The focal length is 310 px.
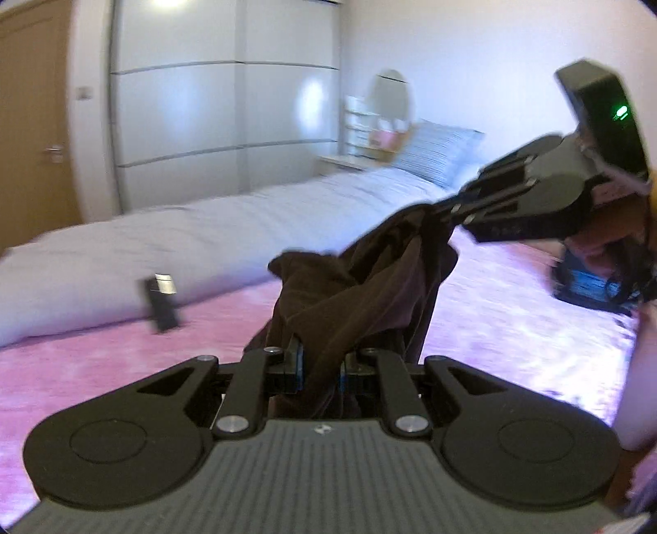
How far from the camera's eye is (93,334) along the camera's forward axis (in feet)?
1.96

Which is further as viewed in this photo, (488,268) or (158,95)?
(158,95)

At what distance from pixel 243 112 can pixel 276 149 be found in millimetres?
384

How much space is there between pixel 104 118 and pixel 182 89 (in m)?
0.54

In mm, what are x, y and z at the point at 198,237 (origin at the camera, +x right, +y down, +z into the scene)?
(-372, -83, 847)

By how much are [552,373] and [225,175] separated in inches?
82.99

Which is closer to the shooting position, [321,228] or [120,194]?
[321,228]

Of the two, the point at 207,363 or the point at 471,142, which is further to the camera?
the point at 471,142

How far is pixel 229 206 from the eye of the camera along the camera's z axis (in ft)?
3.35

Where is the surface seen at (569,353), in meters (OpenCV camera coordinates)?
(0.604, 0.217, 0.543)

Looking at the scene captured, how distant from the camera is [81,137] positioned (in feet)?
4.29

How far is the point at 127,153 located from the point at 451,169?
1.93 meters

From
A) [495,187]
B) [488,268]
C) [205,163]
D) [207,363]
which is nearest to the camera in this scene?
[207,363]

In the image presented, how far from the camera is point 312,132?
2.23 m

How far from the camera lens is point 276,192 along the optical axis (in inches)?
45.73

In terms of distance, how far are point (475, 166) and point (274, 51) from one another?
1.57 meters

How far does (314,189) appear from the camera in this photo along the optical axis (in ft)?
3.91

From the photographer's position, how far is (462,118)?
152.1cm

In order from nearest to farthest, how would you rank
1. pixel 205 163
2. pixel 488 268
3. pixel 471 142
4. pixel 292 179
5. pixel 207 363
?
pixel 207 363, pixel 488 268, pixel 471 142, pixel 205 163, pixel 292 179

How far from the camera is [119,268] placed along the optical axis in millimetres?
694

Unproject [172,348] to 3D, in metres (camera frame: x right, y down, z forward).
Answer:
(-0.340, 0.188, 0.606)

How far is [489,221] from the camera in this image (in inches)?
5.75

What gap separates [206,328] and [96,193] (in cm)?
156.8
